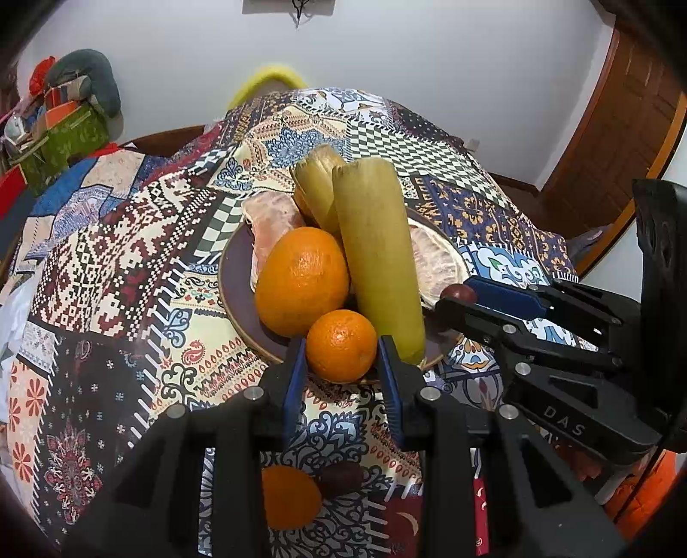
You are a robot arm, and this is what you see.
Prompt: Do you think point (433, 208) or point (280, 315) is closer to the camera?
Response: point (280, 315)

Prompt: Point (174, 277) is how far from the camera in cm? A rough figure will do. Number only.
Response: 16

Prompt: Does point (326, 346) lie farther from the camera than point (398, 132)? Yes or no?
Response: No.

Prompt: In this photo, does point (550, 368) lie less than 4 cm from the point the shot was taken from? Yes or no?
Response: No.

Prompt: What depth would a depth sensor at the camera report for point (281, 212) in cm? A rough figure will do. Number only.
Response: 20

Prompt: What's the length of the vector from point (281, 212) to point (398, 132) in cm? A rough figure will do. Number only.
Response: 36

